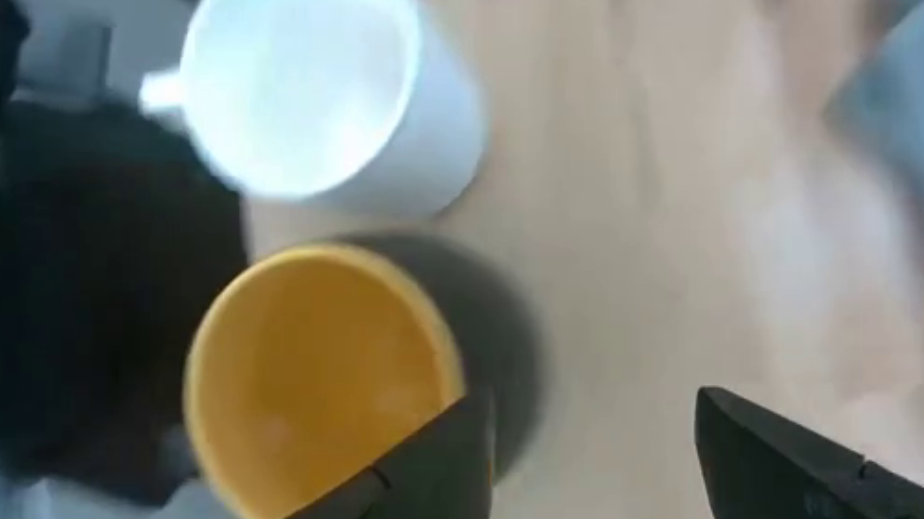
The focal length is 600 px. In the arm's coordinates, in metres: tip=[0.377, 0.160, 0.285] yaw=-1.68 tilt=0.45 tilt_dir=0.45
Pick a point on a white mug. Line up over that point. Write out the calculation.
White mug: pixel (314, 89)
Where the gripper would land: (650, 356)
Error right in the picture ≈ -0.104 m
Error up in the picture ≈ 0.091 m
Picture right, in the arm's axes = (cos(yaw), sin(yaw)) = (cos(-1.68), sin(-1.68)) = (-0.109, -0.994)
Picture up, in the arm's axes = (-sin(yaw), cos(yaw)) = (0.994, -0.109)
Move = error right · picture right + error up · picture up = -0.104 · (-0.109, -0.994) + 0.091 · (0.994, -0.109) = (0.102, 0.093) m
New position = tip + move = (0.377, 0.160) + (0.102, 0.093) = (0.479, 0.253) m
Distance to move = √(0.102² + 0.093²) = 0.138 m
Lined up to begin with (within 0.02 m)? 0.138 ≥ 0.02, so no
